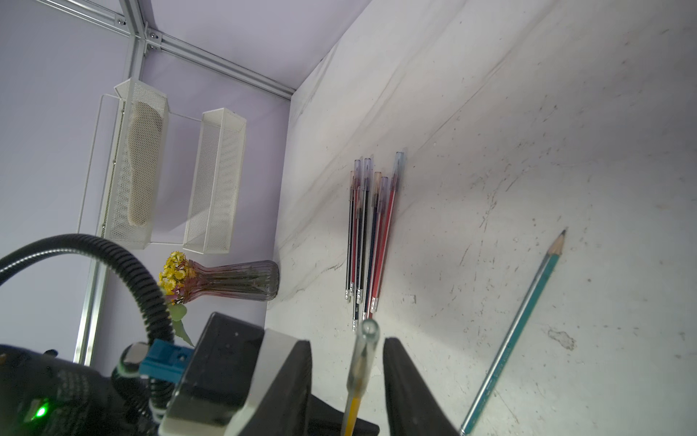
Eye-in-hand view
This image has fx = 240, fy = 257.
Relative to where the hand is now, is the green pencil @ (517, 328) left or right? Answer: Right.
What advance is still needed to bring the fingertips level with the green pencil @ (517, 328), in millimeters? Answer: 65 mm.
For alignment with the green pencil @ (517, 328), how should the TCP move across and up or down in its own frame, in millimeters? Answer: 128 mm right, 66 mm down.
